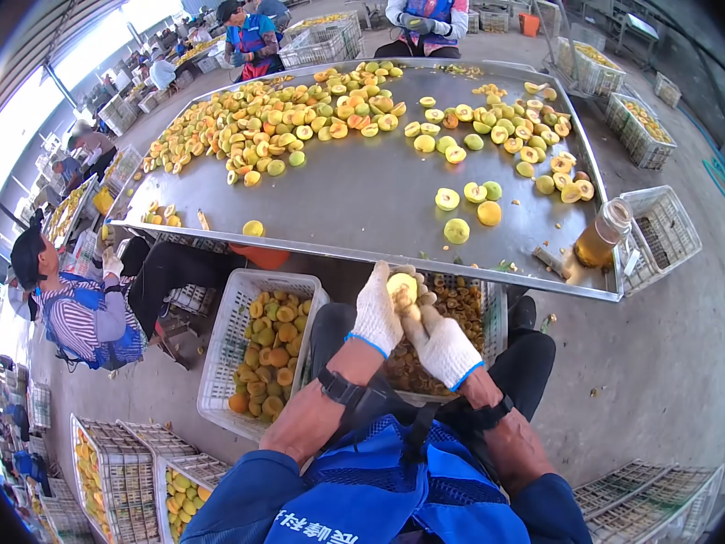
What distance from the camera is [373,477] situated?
261mm

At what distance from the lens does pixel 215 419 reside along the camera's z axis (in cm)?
72.9

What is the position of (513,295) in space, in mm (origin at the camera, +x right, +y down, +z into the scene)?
(421, 65, 694)

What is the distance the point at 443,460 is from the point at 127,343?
1.123 metres

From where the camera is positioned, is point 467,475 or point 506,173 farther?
point 506,173

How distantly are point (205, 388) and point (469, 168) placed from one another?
110.7 centimetres

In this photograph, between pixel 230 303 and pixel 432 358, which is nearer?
pixel 432 358

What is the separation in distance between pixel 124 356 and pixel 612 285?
1.637 m

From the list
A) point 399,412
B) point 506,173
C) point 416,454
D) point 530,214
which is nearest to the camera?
point 416,454

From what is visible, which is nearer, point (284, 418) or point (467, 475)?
point (467, 475)

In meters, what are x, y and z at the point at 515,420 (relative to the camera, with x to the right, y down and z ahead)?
(0.217, 0.212, 0.314)

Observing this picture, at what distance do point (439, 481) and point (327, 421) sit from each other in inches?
7.13

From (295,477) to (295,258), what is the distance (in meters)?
1.000

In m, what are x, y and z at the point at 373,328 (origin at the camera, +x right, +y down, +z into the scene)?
(0.015, 0.078, 0.382)

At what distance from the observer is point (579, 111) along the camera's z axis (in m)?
1.450

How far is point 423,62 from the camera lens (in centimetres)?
106.5

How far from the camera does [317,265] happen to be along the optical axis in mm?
1165

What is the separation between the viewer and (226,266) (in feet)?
4.220

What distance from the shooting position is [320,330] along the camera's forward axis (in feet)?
1.880

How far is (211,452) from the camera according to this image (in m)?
0.930

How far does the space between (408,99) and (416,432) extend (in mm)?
1129

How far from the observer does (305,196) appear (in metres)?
0.822

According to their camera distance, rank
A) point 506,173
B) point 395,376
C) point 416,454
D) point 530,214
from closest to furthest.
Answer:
1. point 416,454
2. point 530,214
3. point 506,173
4. point 395,376
